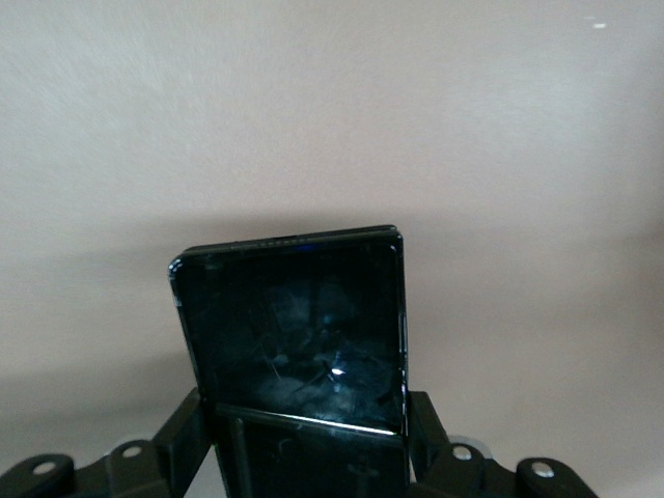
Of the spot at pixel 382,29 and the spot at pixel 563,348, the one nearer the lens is the spot at pixel 382,29.
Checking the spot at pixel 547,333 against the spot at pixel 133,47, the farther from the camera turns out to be the spot at pixel 547,333.
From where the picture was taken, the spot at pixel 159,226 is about 199 mm away.
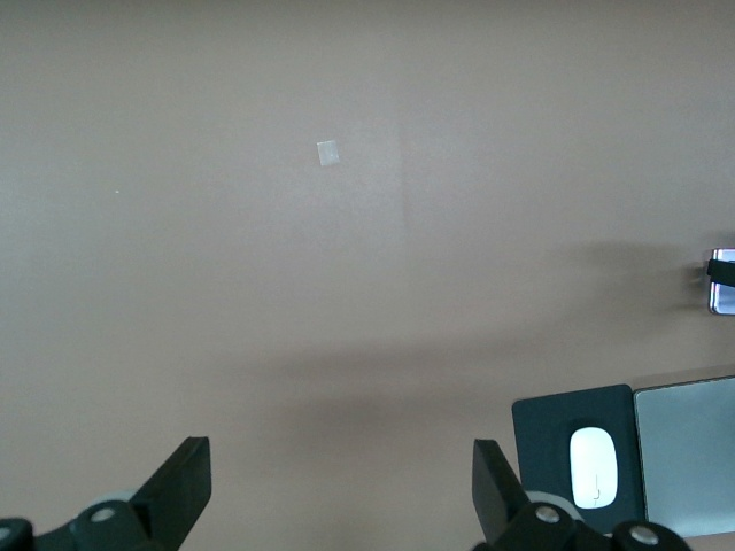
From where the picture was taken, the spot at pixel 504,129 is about 565 mm away.
